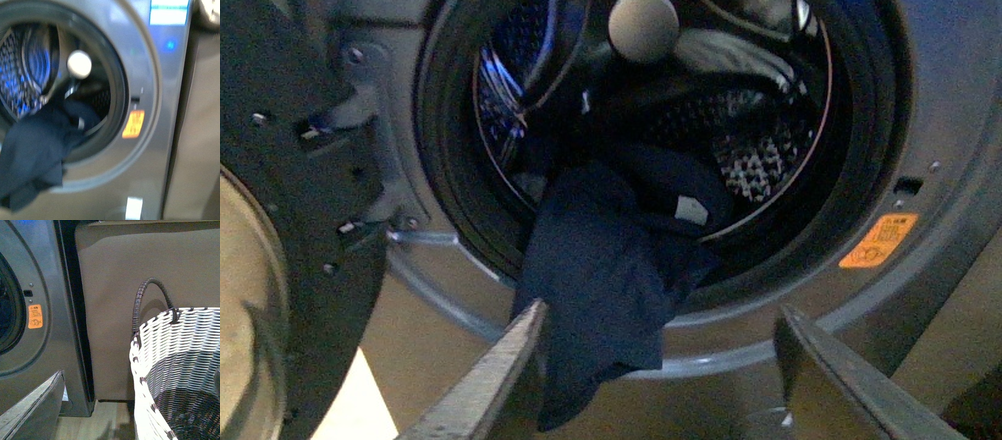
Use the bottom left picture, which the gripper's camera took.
How far do I need to slide sideways to line up with the washing machine at (x=51, y=274)? left: 15.1 centimeters
Should the end effector go left or right so it's aligned with the white wicker basket at (x=192, y=358)? right
How much farther forward along the gripper's axis is the washing machine at (x=51, y=274) than the fingertips? 30.8 centimeters
